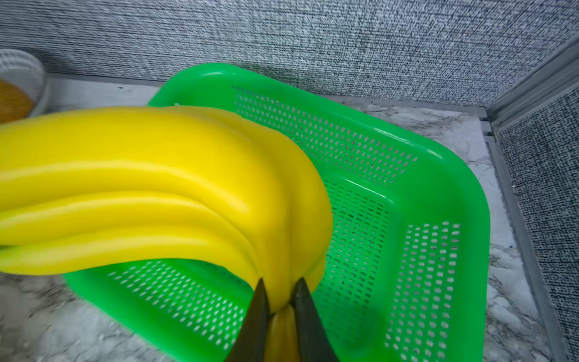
Prompt: Of the two, the green basket @ (439, 194) and point (76, 174), which is closest to the camera?
Response: point (76, 174)

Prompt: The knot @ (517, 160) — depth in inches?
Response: not visible

Prompt: If I'm looking through this camera, how far away is point (497, 279) in inches?
Response: 10.4

